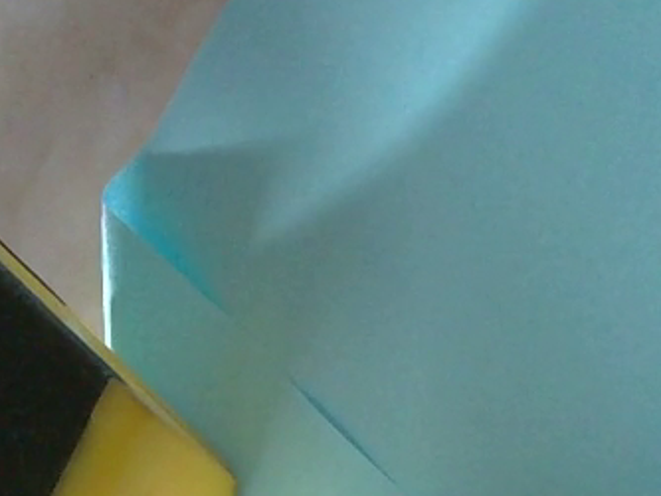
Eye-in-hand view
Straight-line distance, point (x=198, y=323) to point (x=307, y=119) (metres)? 0.034 metres.
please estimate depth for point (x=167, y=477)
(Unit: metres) 0.082 metres.
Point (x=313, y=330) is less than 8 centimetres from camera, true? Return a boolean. False
